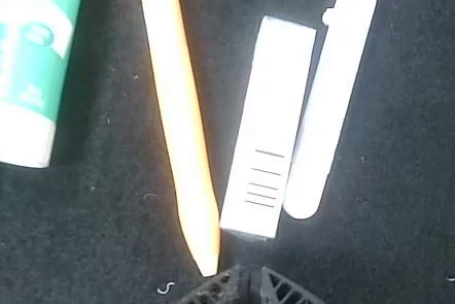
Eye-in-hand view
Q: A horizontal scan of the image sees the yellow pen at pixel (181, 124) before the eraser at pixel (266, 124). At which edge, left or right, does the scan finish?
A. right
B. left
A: A
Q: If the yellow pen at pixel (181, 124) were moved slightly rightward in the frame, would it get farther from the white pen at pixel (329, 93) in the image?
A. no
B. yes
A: A
